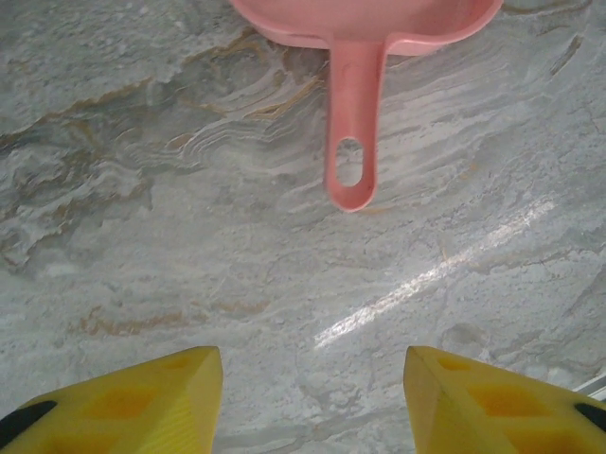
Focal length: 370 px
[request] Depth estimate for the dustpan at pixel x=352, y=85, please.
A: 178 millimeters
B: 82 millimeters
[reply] A
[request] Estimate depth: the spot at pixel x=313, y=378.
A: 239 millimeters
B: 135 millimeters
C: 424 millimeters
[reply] A
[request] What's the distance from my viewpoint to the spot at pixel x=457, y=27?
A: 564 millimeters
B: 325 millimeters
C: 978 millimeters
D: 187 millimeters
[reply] D
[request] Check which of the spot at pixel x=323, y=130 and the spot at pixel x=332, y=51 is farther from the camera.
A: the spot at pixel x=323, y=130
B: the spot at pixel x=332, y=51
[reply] A
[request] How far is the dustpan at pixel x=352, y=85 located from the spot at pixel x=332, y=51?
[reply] 18 millimeters.
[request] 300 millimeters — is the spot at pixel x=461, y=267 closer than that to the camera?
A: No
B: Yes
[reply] B
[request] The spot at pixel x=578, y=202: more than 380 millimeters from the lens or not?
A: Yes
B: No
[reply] B
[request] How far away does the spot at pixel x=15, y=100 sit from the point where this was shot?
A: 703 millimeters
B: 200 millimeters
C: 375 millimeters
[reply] B
